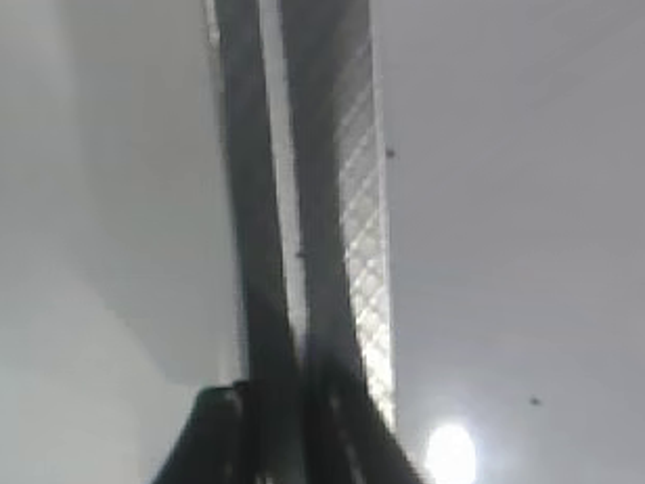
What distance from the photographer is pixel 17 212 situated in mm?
179

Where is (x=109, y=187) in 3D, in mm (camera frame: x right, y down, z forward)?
(-37, -10, 179)

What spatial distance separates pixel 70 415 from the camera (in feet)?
0.657

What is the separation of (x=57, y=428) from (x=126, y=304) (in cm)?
3.1

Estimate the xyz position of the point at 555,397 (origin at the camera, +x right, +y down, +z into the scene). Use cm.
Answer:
(4.7, 3.1, 21.3)

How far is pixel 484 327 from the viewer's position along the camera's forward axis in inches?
8.01

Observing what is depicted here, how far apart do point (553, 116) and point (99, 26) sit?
81 millimetres

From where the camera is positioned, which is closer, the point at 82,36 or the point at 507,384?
the point at 82,36

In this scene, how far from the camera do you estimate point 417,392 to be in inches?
8.06

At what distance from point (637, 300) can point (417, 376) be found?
0.149 ft

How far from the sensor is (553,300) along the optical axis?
0.204 metres

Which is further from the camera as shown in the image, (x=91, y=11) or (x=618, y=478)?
(x=618, y=478)

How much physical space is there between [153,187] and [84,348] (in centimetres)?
3.6

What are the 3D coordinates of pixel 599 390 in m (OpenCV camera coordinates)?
(0.056, 0.030, 0.215)

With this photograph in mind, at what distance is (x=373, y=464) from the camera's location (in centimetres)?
9.8

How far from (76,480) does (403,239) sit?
82 mm

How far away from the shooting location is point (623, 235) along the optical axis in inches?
7.83

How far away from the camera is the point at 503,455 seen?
0.218 m

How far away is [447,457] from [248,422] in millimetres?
113

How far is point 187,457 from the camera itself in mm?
98
